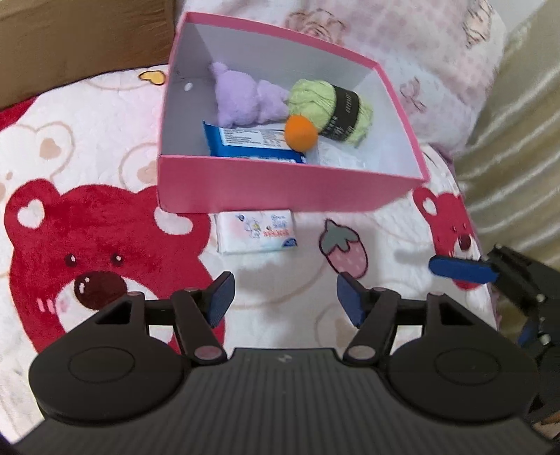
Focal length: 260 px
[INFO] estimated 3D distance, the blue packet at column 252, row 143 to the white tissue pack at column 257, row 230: 9.9 cm.
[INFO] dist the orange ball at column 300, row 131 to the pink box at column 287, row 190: 9.8 cm.
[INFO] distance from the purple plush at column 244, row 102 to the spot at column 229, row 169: 14.7 cm.
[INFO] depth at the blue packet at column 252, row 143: 28.6 cm.
